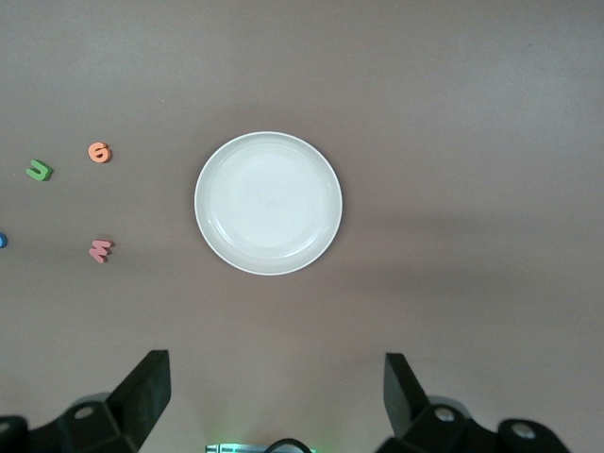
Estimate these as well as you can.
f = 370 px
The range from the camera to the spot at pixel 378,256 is 54.2 cm.
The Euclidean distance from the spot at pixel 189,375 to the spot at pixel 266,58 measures 49.8 cm.
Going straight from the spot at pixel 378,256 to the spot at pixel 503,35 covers 33.2 cm.
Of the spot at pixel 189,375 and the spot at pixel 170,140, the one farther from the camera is the spot at pixel 189,375.
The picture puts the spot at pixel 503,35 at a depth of 46.2 cm.
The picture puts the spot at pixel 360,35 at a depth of 45.9 cm.
